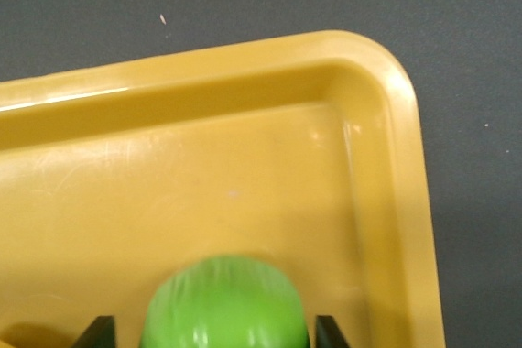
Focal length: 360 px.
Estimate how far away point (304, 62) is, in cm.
15.3
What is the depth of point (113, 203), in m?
0.179
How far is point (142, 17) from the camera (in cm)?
17.4
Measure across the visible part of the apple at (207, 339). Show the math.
Real span ≈ 6.3 cm
Edge pixels: (141, 339), (309, 339)
Span in pixels = 309 − 141 = 168 px
